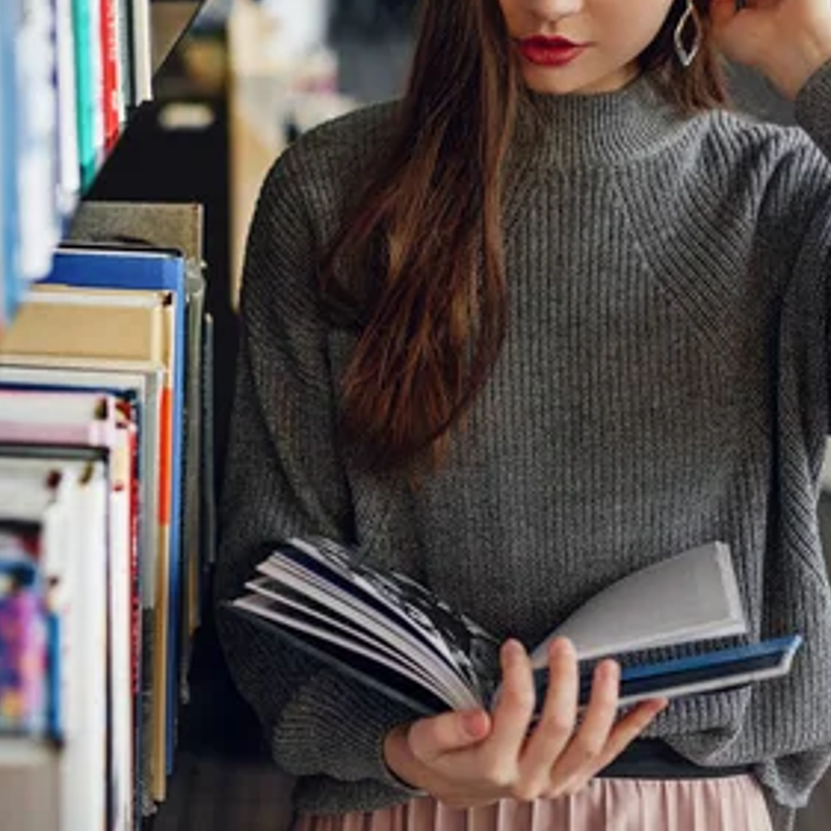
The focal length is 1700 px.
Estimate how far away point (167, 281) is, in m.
0.882
